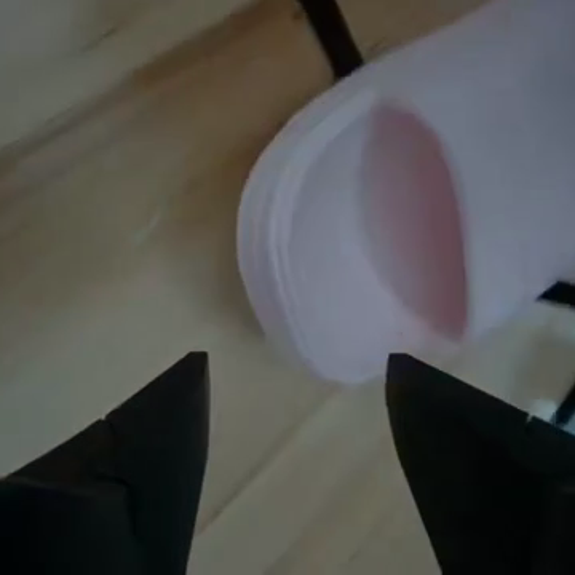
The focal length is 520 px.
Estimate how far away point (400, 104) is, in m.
0.13
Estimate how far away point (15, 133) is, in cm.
11.7
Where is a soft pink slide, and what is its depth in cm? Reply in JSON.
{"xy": [457, 178], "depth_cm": 13.4}
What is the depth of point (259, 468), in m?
0.20
